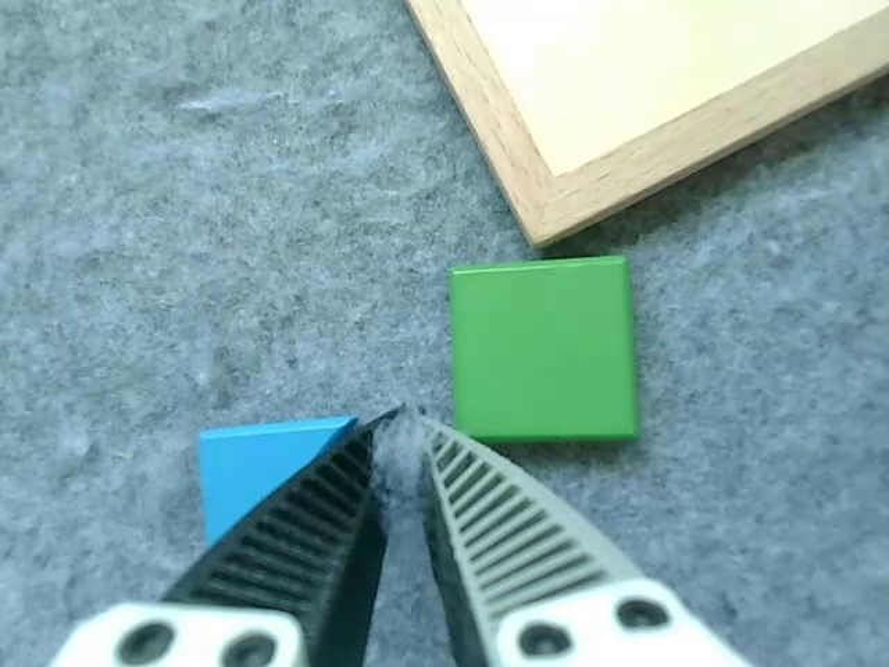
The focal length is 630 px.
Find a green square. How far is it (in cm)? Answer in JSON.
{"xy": [545, 364], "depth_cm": 12.0}
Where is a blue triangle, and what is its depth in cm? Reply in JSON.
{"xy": [247, 462], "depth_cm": 12.9}
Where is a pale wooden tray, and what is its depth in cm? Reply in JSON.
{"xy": [593, 100], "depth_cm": 12.7}
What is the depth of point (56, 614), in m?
0.15
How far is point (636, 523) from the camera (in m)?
0.12
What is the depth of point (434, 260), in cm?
13.4
